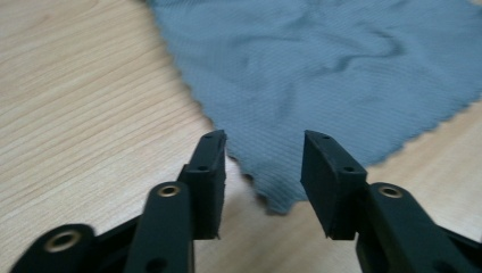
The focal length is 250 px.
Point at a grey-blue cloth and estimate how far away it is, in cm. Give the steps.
Position in the image: (357, 71)
Edges: (202, 106), (466, 106)
Size in the image = 466 − 202 = 264 px
True size ≈ 15.7 cm
Distance = focal length × true size / size in the image = 250 × 15.7 / 264 = 14.9 cm
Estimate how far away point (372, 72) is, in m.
0.162
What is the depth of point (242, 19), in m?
0.199
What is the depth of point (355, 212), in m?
0.073
